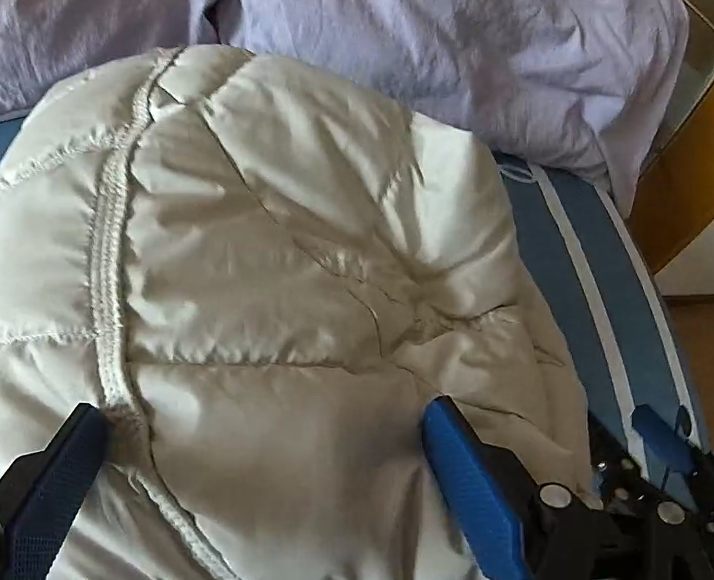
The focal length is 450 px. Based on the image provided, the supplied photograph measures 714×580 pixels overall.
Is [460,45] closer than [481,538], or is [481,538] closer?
[481,538]

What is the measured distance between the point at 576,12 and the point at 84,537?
0.575 metres

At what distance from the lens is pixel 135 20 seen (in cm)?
31.6

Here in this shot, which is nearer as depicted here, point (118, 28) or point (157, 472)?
point (157, 472)

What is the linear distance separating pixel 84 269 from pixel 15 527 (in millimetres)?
76

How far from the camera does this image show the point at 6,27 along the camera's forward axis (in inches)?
9.73

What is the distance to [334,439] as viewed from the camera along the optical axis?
0.106 meters

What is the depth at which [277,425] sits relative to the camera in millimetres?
104

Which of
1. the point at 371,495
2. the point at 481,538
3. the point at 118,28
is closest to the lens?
the point at 481,538

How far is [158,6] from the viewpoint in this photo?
1.051ft

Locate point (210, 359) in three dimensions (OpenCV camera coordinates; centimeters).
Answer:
(-3.7, 1.8, 10.9)

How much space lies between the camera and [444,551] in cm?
10.3

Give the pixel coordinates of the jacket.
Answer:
[255,307]

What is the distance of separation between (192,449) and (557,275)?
41.6 centimetres

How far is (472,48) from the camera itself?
0.390 m

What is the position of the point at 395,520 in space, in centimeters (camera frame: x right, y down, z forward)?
(1.2, 5.9, 10.5)

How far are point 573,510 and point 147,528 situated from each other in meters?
0.096

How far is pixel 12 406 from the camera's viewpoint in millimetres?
92
